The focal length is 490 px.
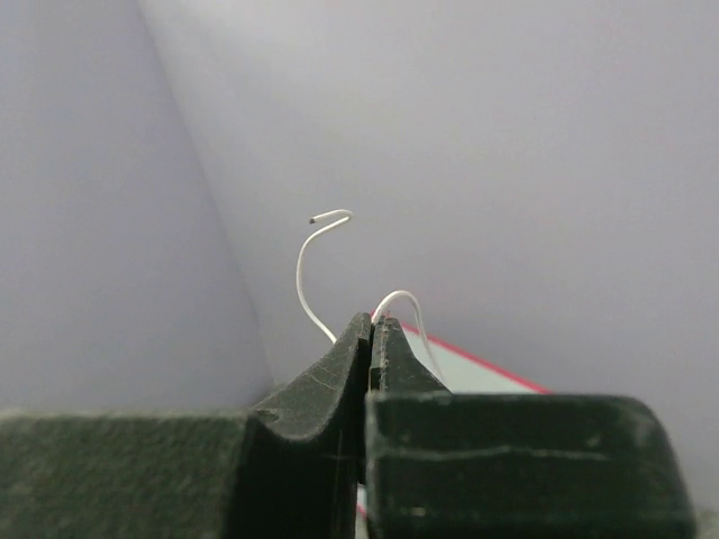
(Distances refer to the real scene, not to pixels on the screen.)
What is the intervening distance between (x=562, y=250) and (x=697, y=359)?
21.6 centimetres

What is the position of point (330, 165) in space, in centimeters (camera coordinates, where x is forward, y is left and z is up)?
(78.5, 4.5, 16.6)

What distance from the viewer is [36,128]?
2.404ft

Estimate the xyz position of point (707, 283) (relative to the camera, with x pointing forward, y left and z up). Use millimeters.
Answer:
(537, -407, -17)

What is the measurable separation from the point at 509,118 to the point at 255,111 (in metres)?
0.437

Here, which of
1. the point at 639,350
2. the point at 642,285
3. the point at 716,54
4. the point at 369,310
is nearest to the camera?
the point at 716,54

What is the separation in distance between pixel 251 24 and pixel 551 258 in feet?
1.850

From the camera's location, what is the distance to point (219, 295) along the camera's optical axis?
102.7 centimetres

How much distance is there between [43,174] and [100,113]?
5.23 inches

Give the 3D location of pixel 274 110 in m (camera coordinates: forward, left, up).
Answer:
(0.800, 0.136, 0.258)

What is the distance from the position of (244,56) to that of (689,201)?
0.666m

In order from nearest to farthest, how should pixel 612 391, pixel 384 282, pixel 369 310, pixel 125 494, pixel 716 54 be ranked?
pixel 125 494 → pixel 716 54 → pixel 612 391 → pixel 384 282 → pixel 369 310

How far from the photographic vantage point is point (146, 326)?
0.904 m

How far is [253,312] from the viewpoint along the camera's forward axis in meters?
1.109

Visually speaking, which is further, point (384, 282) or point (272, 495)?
point (384, 282)

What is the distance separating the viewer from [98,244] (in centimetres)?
82.1

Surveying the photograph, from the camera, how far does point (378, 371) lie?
3.83 inches

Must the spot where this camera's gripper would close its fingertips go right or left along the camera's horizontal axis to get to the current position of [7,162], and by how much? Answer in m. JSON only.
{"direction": "left", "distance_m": 0.494}

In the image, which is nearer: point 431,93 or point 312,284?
point 431,93

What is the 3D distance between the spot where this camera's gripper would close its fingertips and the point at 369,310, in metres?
0.744

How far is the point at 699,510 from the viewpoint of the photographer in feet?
2.187

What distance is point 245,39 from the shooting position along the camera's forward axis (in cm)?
76.7

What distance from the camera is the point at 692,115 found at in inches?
18.63

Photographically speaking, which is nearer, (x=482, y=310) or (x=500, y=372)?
(x=500, y=372)

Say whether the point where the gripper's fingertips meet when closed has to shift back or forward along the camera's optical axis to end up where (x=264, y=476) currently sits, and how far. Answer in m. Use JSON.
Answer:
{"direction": "back", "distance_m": 0.110}

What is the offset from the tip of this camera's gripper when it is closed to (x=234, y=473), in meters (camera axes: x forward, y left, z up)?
(-0.117, 0.014, 0.005)

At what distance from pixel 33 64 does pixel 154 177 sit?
0.233m
